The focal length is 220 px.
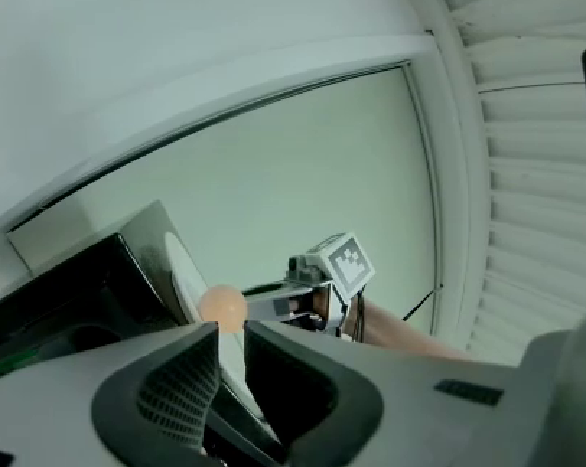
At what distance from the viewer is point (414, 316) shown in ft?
5.743

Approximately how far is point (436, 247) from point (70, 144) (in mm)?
2115

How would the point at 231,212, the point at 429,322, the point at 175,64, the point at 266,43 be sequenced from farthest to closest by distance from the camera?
1. the point at 429,322
2. the point at 231,212
3. the point at 266,43
4. the point at 175,64

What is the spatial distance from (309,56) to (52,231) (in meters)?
1.023

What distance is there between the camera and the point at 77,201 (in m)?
0.456

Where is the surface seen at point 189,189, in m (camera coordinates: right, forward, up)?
(-0.333, 0.646, 0.144)

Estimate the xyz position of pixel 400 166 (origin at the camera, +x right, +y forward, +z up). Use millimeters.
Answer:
(614, 1190, 363)

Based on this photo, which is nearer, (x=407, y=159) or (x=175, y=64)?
(x=175, y=64)

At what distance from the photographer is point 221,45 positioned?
461mm

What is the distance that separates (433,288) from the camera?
1820 mm

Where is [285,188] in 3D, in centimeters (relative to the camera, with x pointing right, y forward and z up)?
(-2.7, 83.3, 17.4)

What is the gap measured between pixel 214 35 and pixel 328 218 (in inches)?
31.77

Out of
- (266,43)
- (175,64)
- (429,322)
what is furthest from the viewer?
(429,322)

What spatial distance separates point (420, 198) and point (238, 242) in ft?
3.971

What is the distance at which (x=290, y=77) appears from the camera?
0.603m

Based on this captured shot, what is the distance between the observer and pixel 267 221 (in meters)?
0.826

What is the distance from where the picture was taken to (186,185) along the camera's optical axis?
2.092 feet

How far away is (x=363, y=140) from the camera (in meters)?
1.000

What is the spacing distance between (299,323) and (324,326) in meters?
0.028

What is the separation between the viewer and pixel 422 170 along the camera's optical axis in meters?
1.327

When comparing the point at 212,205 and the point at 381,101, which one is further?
the point at 381,101

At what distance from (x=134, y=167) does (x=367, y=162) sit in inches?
39.13

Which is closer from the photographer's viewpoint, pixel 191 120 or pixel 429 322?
pixel 191 120
